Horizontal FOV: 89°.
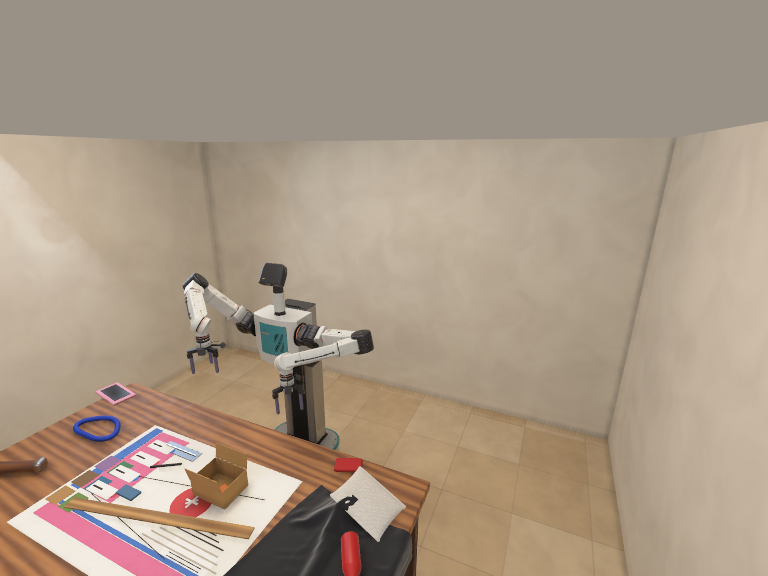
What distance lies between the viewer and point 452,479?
8.967ft

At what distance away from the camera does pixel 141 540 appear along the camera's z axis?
148.8cm

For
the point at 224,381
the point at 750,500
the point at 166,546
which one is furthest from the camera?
the point at 224,381

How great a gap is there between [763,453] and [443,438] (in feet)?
7.389

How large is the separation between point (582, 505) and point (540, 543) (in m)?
0.455

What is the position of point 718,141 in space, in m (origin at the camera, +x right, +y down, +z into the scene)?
(1.474, -0.646, 1.731)

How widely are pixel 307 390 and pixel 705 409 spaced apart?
6.664 ft

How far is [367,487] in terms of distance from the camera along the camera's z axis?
1655 millimetres

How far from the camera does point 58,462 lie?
1.868 metres

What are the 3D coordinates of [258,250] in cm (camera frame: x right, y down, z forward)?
(-128.5, -38.4, 402.1)

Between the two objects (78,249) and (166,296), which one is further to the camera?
(166,296)

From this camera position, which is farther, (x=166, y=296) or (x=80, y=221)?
(x=166, y=296)

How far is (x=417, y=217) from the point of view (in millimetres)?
3234

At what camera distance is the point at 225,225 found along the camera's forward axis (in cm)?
410.3

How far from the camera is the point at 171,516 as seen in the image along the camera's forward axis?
5.177 ft

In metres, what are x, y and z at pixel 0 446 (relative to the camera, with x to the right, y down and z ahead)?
(-2.668, 1.103, 2.733)

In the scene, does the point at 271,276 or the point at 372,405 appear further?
the point at 372,405

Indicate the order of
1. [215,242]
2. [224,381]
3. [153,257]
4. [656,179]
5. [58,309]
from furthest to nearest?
[215,242] > [224,381] > [153,257] > [58,309] > [656,179]

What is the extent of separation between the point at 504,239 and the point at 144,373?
343.3 centimetres

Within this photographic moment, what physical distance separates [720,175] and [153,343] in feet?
13.982

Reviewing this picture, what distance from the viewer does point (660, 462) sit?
1.872m

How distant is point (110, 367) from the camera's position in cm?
336.7

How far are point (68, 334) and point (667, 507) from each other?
3945mm
